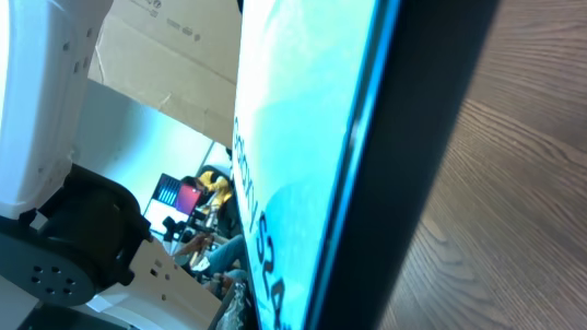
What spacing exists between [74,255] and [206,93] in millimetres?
603

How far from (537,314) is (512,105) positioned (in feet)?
0.85

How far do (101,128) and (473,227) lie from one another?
3570 millimetres

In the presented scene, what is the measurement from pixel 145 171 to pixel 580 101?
11.564 ft

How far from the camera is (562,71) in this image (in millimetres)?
415

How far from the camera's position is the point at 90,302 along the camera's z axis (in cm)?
26.9

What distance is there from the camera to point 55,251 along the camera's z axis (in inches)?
9.35

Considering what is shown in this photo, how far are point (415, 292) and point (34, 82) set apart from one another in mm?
449

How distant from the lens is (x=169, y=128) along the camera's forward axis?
3363mm

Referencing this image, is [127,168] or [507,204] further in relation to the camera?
[127,168]

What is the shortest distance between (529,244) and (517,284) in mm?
41

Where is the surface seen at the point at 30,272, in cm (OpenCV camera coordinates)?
(-19.2, 7.9, 24.6)

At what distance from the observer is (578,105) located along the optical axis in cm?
37.5

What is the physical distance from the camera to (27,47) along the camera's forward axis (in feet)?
0.59

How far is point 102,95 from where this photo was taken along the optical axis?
3235 mm

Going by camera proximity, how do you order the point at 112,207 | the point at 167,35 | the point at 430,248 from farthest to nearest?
the point at 167,35, the point at 430,248, the point at 112,207

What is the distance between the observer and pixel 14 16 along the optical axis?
17.2 cm

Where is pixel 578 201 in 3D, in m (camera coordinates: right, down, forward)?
(0.256, 0.033, 0.328)

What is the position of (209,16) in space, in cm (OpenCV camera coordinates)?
(-18.1, -31.8, 75.4)

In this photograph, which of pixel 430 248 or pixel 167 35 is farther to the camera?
pixel 167 35

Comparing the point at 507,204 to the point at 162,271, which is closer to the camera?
the point at 162,271

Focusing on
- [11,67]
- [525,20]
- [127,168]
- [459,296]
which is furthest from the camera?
[127,168]

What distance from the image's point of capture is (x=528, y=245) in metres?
0.35
